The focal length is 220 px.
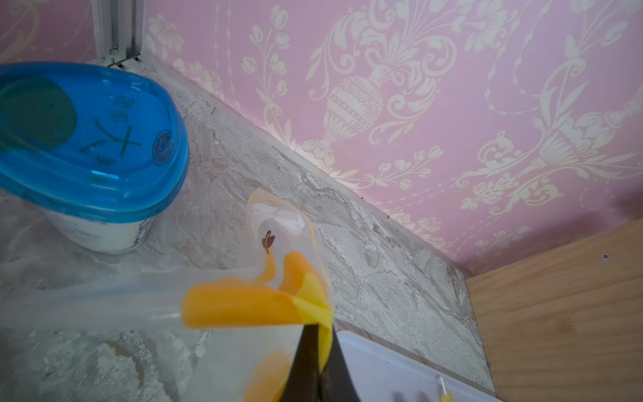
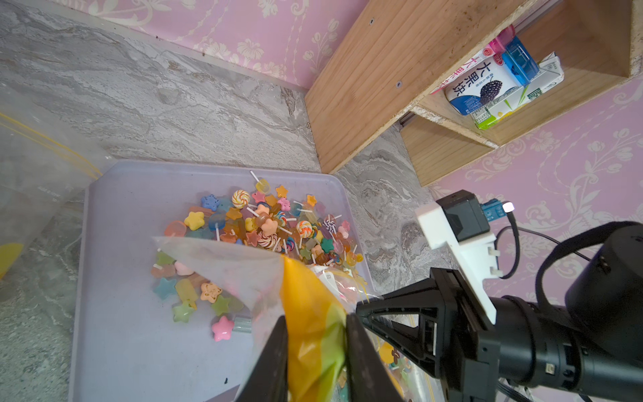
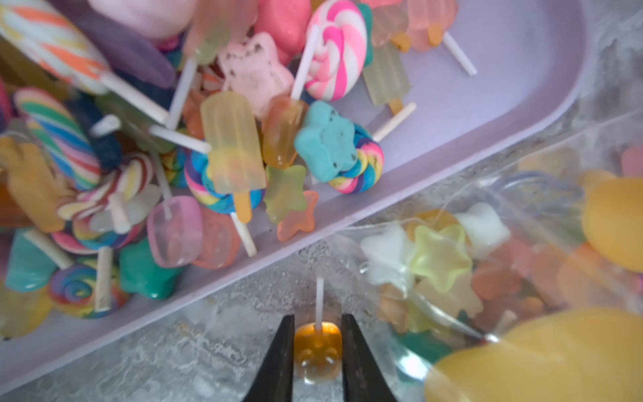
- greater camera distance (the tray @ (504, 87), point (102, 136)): tray @ (504, 87)
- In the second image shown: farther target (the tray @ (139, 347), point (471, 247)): tray @ (139, 347)
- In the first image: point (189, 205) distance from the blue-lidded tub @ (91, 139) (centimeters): 11.9
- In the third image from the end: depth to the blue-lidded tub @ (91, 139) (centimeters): 12.8
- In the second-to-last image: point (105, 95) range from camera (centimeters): 29.4
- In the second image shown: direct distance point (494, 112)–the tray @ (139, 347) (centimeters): 64.7
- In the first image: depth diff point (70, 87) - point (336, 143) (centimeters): -26.2
